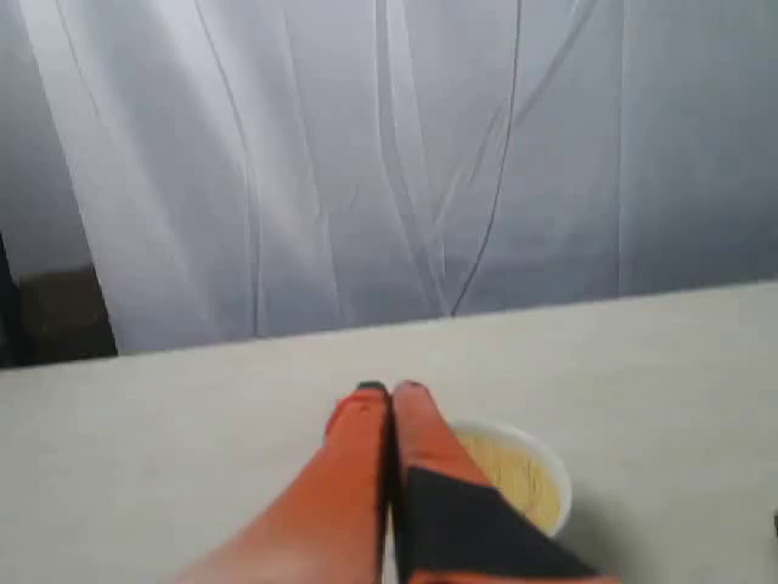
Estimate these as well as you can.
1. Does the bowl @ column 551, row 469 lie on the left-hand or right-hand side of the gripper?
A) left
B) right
B
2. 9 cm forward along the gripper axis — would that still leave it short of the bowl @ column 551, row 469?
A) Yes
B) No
A
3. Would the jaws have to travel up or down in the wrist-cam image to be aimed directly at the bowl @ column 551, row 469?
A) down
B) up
A
